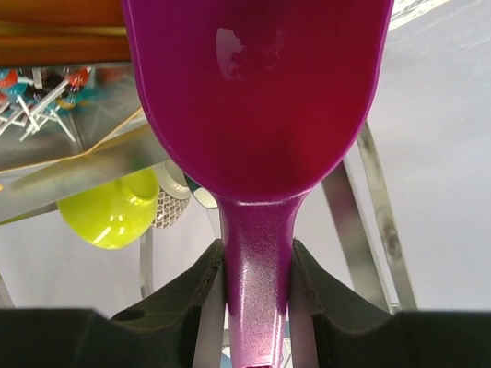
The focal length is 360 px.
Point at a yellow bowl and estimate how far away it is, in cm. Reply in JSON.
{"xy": [111, 214], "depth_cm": 34.8}
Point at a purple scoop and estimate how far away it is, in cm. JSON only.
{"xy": [256, 63], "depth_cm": 8.4}
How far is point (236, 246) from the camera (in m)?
0.11
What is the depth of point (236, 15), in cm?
8.0
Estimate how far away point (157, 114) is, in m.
0.09
